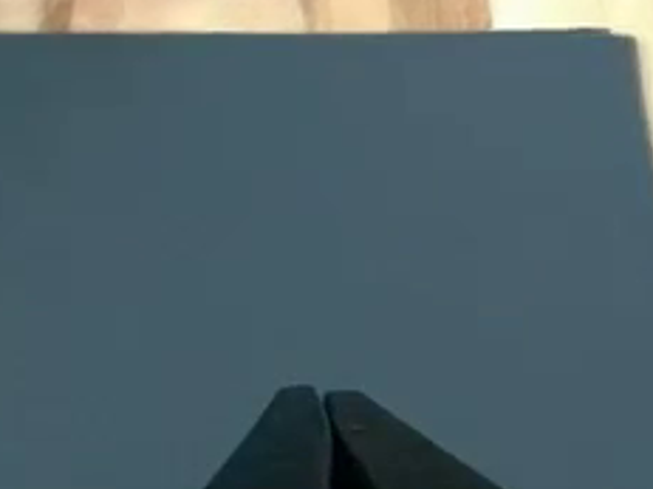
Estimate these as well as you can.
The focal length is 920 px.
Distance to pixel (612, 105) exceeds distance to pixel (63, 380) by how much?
5.2 cm

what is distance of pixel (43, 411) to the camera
23.2 cm

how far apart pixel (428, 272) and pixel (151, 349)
7.9 cm

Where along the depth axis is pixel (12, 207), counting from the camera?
25.6 cm

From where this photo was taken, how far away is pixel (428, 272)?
25.8 cm

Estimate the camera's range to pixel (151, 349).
24.2 cm

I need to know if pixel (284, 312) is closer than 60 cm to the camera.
yep

